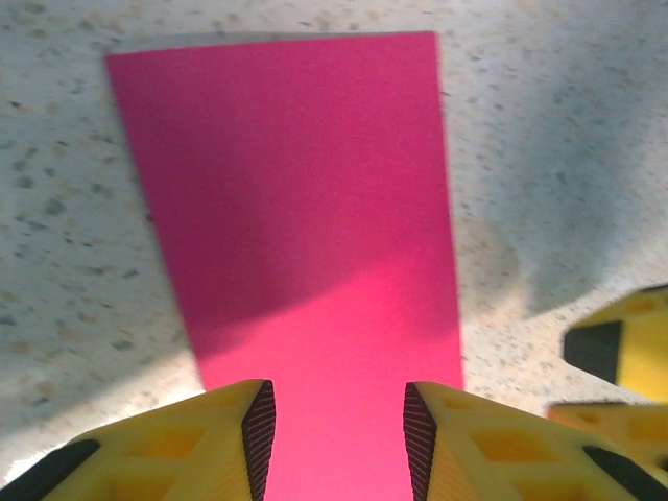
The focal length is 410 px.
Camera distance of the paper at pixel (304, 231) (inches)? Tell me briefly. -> The paper at pixel (304, 231) sits about 4.6 inches away.
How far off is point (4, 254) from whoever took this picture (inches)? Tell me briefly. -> 3.3 inches from the camera.
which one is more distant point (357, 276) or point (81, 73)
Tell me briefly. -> Looks like point (357, 276).
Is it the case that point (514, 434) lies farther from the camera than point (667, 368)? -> no
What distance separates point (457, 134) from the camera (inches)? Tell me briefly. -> Approximately 5.4 inches.
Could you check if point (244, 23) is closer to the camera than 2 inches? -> no
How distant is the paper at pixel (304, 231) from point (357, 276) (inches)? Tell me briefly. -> About 1.0 inches apart.
